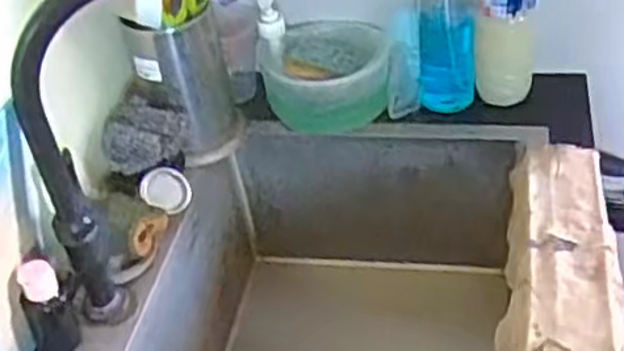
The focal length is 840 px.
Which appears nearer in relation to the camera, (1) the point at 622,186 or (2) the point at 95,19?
(2) the point at 95,19

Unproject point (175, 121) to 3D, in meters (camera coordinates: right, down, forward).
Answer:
(-0.137, -0.054, 0.858)

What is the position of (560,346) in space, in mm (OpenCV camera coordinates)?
(211, 145, 706)

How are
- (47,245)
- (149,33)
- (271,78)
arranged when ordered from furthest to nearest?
(271,78)
(149,33)
(47,245)

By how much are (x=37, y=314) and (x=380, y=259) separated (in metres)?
0.476

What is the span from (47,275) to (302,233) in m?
0.410

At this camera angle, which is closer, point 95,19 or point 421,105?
point 95,19

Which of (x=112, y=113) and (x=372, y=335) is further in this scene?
(x=372, y=335)

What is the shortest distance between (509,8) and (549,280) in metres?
0.311

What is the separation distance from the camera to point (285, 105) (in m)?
0.954

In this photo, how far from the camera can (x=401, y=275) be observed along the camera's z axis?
42.57 inches

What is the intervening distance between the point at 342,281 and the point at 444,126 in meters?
0.274

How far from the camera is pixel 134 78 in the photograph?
0.916 m

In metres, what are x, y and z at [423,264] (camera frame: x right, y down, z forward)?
(0.144, 0.115, 1.078)

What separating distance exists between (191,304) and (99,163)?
0.180 meters

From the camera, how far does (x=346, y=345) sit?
1.042 meters

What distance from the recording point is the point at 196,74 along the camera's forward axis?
89.5cm

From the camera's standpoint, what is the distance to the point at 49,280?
0.717 m

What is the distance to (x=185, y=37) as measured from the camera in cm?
87.5

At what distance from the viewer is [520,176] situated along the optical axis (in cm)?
88.2

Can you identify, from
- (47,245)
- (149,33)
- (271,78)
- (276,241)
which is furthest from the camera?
(276,241)

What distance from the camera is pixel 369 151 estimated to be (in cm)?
97.5

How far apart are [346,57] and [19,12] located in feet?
1.130
